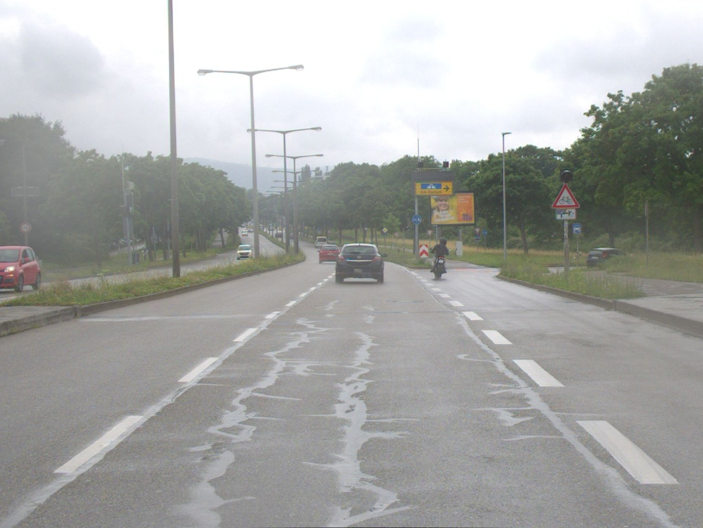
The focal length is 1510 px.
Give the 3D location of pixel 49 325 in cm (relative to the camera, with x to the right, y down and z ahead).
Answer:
(-484, 97, 2417)

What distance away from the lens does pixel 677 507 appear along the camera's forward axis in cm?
856

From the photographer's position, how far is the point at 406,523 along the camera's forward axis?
25.9 ft

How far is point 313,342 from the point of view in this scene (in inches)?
822

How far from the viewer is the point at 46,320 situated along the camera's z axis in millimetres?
24036

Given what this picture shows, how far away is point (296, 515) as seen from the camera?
8339mm

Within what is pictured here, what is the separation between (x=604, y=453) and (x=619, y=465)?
1.69 feet

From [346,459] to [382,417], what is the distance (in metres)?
2.28

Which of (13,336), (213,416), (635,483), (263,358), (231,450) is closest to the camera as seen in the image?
(635,483)

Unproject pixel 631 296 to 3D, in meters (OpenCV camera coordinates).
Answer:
(6.19, 0.71, 33.23)

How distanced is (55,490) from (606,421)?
17.3ft

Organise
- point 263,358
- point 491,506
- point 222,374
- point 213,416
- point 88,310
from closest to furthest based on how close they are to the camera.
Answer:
1. point 491,506
2. point 213,416
3. point 222,374
4. point 263,358
5. point 88,310

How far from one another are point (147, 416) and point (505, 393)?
3810mm

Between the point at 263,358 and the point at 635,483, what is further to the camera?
the point at 263,358

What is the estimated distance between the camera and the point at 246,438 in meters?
11.1

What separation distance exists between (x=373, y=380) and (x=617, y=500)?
7049 mm

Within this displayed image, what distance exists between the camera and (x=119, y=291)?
31568 mm

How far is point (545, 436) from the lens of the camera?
38.2 ft

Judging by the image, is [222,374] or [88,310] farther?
[88,310]

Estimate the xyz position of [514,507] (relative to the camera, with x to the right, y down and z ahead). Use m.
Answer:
(0.91, 1.34, 8.38)

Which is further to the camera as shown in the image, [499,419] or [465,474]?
[499,419]

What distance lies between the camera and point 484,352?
19.5 meters

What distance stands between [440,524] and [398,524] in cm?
24
